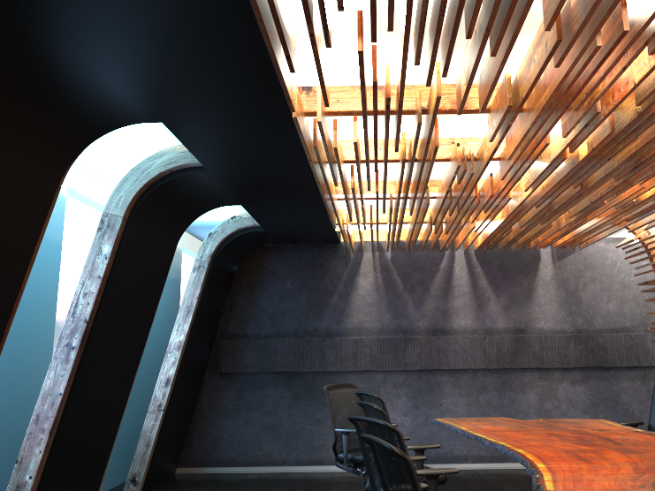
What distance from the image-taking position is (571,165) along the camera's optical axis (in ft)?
19.3

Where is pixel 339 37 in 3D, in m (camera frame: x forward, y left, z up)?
(4.97, -0.08, 1.36)

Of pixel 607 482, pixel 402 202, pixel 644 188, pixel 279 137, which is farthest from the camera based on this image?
pixel 402 202

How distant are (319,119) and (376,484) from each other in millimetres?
2106

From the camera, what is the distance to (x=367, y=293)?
1118 centimetres

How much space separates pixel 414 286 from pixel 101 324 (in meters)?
5.51

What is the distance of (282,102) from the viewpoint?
184 inches

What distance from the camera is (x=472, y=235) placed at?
10066 millimetres

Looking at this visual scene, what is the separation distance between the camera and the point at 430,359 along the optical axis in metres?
11.0

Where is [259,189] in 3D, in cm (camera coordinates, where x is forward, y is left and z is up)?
(727, 63, 53)

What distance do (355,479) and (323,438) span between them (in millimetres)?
960

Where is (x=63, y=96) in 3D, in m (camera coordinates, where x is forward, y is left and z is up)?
(4.37, 1.48, 0.84)

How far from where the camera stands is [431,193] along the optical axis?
7.97 metres

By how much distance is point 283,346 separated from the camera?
11.1 m

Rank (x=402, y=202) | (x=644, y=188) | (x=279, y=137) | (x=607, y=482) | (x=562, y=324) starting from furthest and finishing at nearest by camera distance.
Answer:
(x=562, y=324)
(x=402, y=202)
(x=644, y=188)
(x=279, y=137)
(x=607, y=482)

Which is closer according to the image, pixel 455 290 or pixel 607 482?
pixel 607 482

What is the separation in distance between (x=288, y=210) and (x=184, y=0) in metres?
5.17

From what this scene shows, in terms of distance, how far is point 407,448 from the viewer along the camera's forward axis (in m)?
6.51

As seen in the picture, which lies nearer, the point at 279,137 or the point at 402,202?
the point at 279,137

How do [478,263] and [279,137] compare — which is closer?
[279,137]

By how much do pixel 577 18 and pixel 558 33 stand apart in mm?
138

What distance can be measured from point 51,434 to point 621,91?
15.9 feet

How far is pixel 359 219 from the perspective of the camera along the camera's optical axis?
27.9 feet
